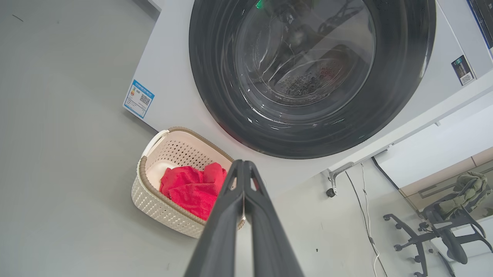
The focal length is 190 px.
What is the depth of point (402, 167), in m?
2.89
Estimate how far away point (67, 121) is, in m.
0.45
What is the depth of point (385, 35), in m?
0.34
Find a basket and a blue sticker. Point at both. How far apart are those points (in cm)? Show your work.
Basket: at (177, 148), depth ≈ 52.7 cm
Blue sticker: at (139, 96), depth ≈ 51.2 cm
Gap across the image ≈ 17.3 cm
Depth gap = 52.7 − 51.2 = 1.5 cm
Straight-line distance = √(gap across the image² + depth gap²) = √(17.3² + 1.5²) = 17.4 cm
